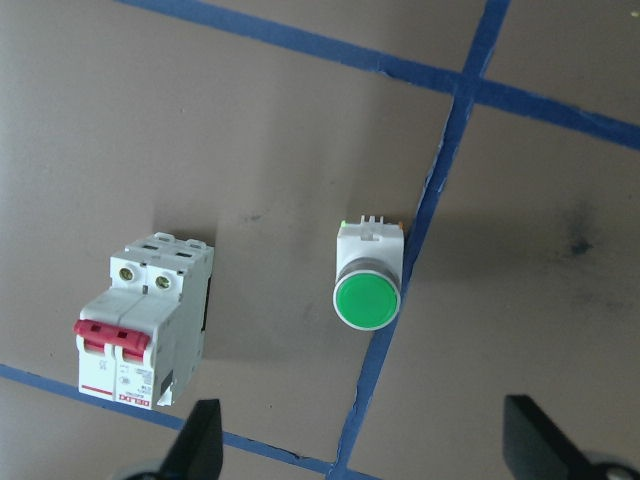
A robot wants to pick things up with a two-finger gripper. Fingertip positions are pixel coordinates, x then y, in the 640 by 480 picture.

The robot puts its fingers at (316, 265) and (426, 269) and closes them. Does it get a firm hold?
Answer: Yes

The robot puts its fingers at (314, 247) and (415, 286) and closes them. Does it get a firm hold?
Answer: Yes

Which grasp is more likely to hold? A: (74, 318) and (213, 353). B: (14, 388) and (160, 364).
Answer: A

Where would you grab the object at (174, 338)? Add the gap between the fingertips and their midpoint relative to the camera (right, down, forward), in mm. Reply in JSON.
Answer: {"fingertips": [[69, 306], [220, 347]], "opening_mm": 77, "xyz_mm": [-88, 43, 224]}

